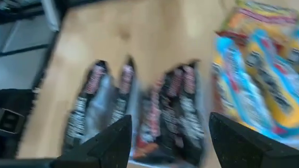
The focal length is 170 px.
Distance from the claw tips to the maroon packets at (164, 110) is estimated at 0.10 metres.
